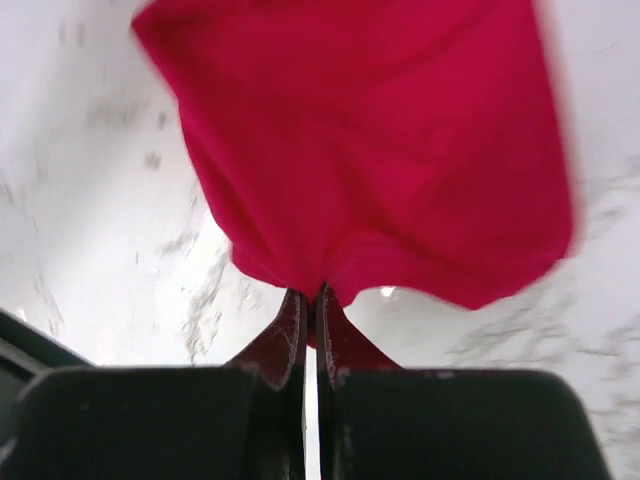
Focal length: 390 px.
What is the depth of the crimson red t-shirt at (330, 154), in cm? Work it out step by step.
Actual size: about 20.5 cm
Edges: (190, 154), (563, 154)
Apparent size = 563 - 190 = 373 px
Distance = focal length * actual size / apparent size = 390 * 20.5 / 373 = 21.4 cm
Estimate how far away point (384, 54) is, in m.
0.20
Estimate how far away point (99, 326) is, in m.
0.25
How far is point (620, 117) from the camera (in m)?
0.21
